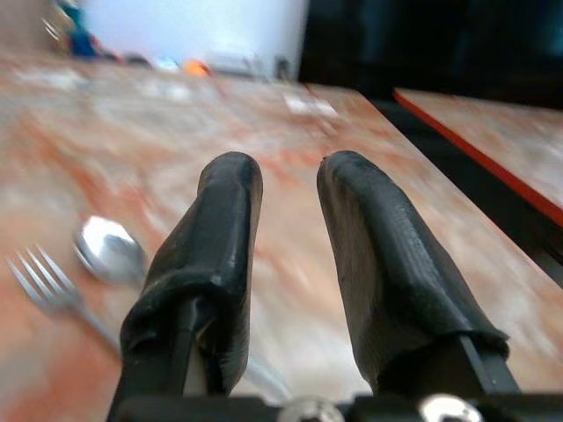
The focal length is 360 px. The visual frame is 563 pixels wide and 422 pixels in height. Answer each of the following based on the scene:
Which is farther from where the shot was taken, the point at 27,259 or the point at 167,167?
the point at 167,167

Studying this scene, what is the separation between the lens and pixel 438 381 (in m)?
0.069

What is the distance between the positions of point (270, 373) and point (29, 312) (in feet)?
0.509

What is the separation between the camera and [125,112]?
1.881 feet

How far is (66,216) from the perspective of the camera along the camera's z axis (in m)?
0.312

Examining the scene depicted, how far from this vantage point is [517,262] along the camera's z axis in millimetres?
343

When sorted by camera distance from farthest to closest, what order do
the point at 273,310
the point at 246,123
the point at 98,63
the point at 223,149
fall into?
the point at 98,63 → the point at 246,123 → the point at 223,149 → the point at 273,310

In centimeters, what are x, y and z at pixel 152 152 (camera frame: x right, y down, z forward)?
(-16.1, -7.1, 45.1)

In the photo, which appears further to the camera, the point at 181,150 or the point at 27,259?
the point at 181,150

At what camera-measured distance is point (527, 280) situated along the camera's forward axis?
0.322m

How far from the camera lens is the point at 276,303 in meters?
0.255

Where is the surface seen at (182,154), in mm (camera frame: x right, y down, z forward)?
(-124, -69, 458)

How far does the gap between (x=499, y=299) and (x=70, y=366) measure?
31.5 cm

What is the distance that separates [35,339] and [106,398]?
62mm

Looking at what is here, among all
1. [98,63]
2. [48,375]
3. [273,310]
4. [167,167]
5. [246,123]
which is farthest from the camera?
[98,63]

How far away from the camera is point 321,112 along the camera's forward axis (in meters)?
0.733

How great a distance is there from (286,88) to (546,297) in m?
0.729

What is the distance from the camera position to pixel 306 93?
34.26 inches

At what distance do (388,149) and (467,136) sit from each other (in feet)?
0.644

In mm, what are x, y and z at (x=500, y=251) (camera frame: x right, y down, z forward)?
(226, 45, 356)

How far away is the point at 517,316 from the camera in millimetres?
277

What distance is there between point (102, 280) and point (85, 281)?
1.1cm

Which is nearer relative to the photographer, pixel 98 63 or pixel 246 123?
pixel 246 123
